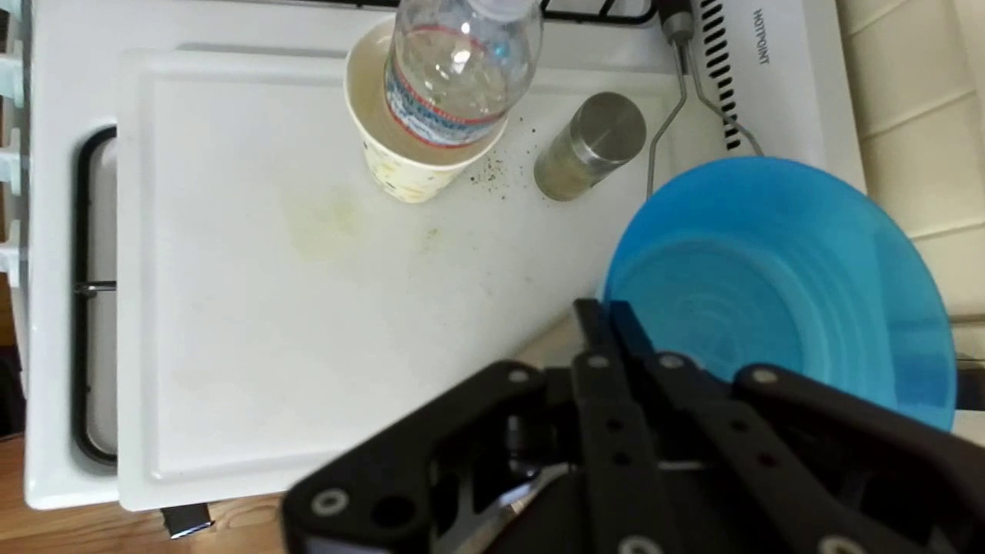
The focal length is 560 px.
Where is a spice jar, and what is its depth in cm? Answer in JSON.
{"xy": [588, 145], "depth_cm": 33.3}
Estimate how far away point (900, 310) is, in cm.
19.1
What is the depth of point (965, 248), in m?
0.380
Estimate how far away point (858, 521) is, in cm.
7.4
